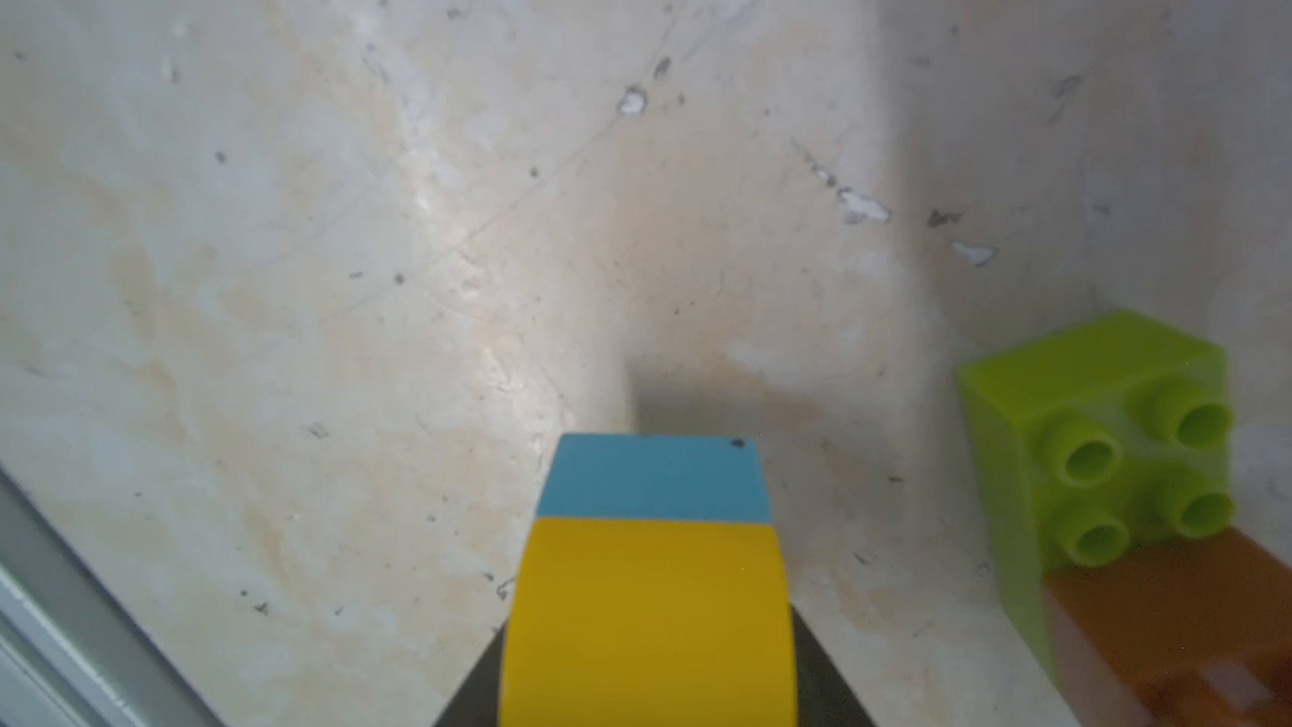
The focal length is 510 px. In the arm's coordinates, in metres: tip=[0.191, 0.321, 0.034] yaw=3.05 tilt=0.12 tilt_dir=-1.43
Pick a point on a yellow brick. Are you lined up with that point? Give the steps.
Yellow brick: at (647, 640)
Spot straight below the gripper: (663, 524)
Error right in the picture ≈ -0.001 m
Error up in the picture ≈ 0.022 m (measured in the arm's xy plane; from this camera angle, the point appears below the landing spot)
Picture right, in the arm's axes = (cos(yaw), sin(yaw)) = (cos(3.05), sin(3.05)) = (-0.996, 0.091)
Picture up, in the arm's axes = (-sin(yaw), cos(yaw)) = (-0.091, -0.996)
Move = error right * picture right + error up * picture up = -0.001 * (-0.996, 0.091) + 0.022 * (-0.091, -0.996) = (-0.001, -0.022) m
Goal = tip + move = (0.191, 0.321) + (-0.001, -0.022) = (0.190, 0.299) m
Length of the move = sqrt((-0.001)^2 + (-0.022)^2) = 0.022 m
Lined up (within 0.02 m)? 0.022 >= 0.02, so no
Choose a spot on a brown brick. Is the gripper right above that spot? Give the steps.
Brown brick: at (1204, 600)
Spot straight below the gripper: (663, 524)
Error right in the picture ≈ 0.087 m
Error up in the picture ≈ 0.013 m (measured in the arm's xy plane; from this camera angle, the point appears below the landing spot)
Picture right, in the arm's axes = (cos(yaw), sin(yaw)) = (cos(3.05), sin(3.05)) = (-0.996, 0.091)
Picture up, in the arm's axes = (-sin(yaw), cos(yaw)) = (-0.091, -0.996)
Move = error right * picture right + error up * picture up = 0.087 * (-0.996, 0.091) + 0.013 * (-0.091, -0.996) = (-0.088, -0.005) m
Goal = tip + move = (0.191, 0.321) + (-0.088, -0.005) = (0.103, 0.316) m
Length of the move = sqrt((-0.088)^2 + (-0.005)^2) = 0.088 m
Lined up (within 0.02 m)? 0.088 >= 0.02, so no
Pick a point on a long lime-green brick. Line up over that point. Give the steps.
Long lime-green brick: at (1076, 375)
Spot straight below the gripper: (663, 524)
Error right in the picture ≈ 0.069 m
Error up in the picture ≈ 0.043 m
Picture right, in the arm's axes = (cos(yaw), sin(yaw)) = (cos(3.05), sin(3.05)) = (-0.996, 0.091)
Picture up, in the arm's axes = (-sin(yaw), cos(yaw)) = (-0.091, -0.996)
Move = error right * picture right + error up * picture up = 0.069 * (-0.996, 0.091) + 0.043 * (-0.091, -0.996) = (-0.073, -0.037) m
Goal = tip + move = (0.191, 0.321) + (-0.073, -0.037) = (0.118, 0.284) m
Length of the move = sqrt((-0.073)^2 + (-0.037)^2) = 0.082 m
Lined up to begin with (within 0.02 m)? 0.082 >= 0.02, so no
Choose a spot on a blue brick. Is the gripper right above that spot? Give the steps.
Blue brick: at (653, 481)
Spot straight below the gripper: (663, 524)
Error right in the picture ≈ -0.001 m
Error up in the picture ≈ 0.030 m
Picture right, in the arm's axes = (cos(yaw), sin(yaw)) = (cos(3.05), sin(3.05)) = (-0.996, 0.091)
Picture up, in the arm's axes = (-sin(yaw), cos(yaw)) = (-0.091, -0.996)
Move = error right * picture right + error up * picture up = -0.001 * (-0.996, 0.091) + 0.030 * (-0.091, -0.996) = (-0.002, -0.030) m
Goal = tip + move = (0.191, 0.321) + (-0.002, -0.030) = (0.189, 0.291) m
Length of the move = sqrt((-0.002)^2 + (-0.030)^2) = 0.030 m
Lined up (within 0.02 m)? 0.030 >= 0.02, so no
